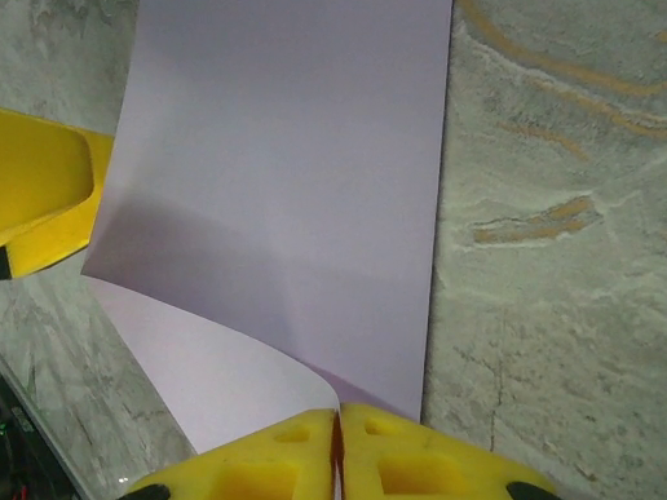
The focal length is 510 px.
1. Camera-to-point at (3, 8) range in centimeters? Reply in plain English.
I'd say 36.0 cm.
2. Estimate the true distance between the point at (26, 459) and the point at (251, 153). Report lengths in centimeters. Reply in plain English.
It's about 35.6 cm.
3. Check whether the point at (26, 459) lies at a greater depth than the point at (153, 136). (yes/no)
Yes.
